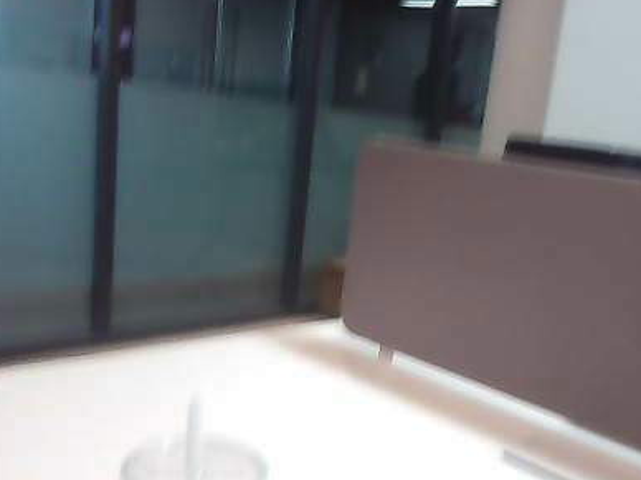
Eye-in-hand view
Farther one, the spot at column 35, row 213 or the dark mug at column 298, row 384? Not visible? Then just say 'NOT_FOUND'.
NOT_FOUND

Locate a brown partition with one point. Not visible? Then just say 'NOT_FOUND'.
column 633, row 301

